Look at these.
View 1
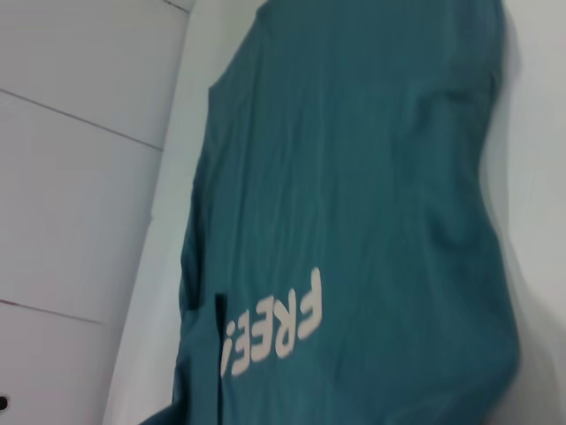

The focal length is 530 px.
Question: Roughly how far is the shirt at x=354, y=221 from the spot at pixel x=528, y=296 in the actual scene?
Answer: about 0.148 metres

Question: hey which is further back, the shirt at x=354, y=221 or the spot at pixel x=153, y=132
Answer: the spot at pixel x=153, y=132

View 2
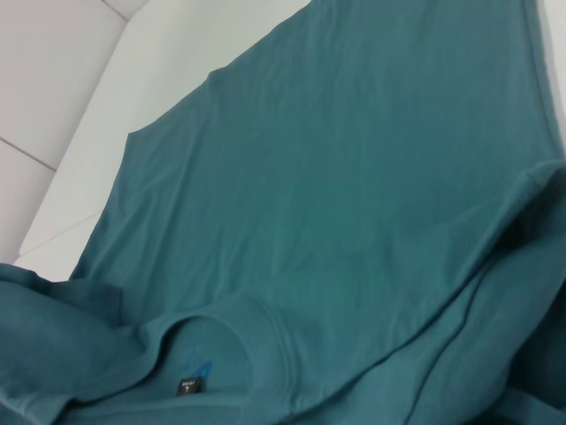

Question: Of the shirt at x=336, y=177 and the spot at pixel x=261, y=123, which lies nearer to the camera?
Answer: the shirt at x=336, y=177

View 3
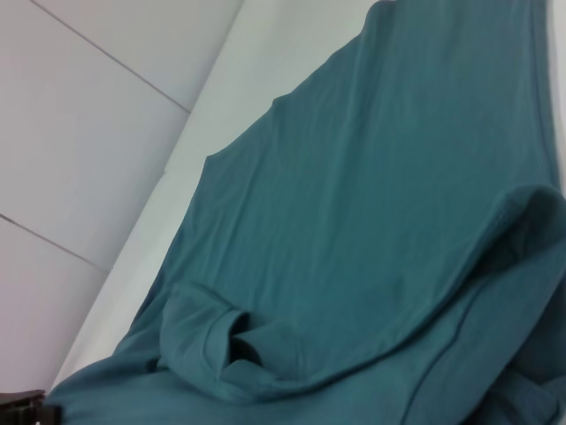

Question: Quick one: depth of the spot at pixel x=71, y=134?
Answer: about 1.046 metres

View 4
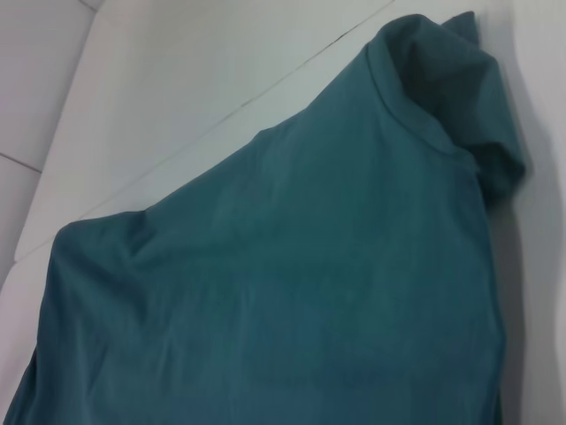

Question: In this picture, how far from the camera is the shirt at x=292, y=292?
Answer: about 0.331 metres

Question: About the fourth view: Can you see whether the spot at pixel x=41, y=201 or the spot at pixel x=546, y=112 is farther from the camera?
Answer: the spot at pixel x=41, y=201

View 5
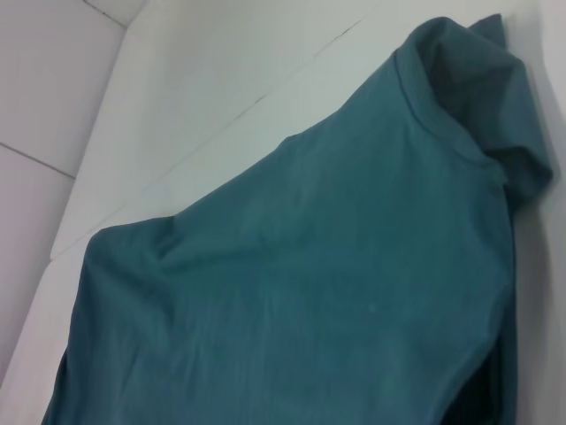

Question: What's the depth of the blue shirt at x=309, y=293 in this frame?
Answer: about 0.331 metres

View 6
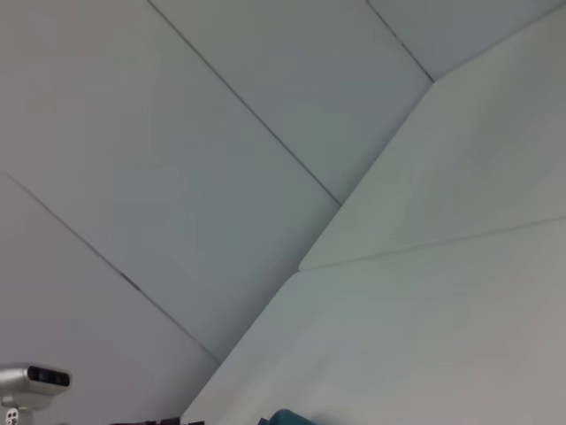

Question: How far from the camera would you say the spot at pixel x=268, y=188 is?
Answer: about 1.047 metres

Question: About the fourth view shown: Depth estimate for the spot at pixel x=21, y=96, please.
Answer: about 0.996 metres

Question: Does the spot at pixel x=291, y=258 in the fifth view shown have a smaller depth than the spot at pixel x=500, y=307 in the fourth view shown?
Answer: no

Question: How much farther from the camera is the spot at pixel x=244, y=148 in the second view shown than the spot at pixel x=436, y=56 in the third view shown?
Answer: 0.070 metres

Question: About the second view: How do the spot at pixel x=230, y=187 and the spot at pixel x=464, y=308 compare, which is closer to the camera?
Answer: the spot at pixel x=464, y=308

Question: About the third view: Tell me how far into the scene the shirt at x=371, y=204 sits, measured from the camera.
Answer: about 0.380 metres

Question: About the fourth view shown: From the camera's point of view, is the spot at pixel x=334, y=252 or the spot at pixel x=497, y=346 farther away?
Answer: the spot at pixel x=334, y=252

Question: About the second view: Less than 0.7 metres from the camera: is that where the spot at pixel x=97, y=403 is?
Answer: yes

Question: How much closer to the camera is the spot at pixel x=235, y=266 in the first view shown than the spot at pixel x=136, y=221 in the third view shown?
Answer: 0.534 metres

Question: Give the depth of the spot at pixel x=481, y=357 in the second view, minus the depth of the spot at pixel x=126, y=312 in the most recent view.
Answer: -0.704 metres

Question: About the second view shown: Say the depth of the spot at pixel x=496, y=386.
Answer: about 0.216 metres

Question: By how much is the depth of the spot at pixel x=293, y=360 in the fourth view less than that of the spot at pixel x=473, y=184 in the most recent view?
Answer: 0.397 metres

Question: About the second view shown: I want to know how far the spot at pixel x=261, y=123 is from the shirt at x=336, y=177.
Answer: about 0.147 metres

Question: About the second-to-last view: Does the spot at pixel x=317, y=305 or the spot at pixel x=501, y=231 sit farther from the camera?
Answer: the spot at pixel x=317, y=305

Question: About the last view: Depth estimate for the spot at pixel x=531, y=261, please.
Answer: about 0.495 metres

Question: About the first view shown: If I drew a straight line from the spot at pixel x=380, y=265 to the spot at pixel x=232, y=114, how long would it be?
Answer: about 0.464 metres

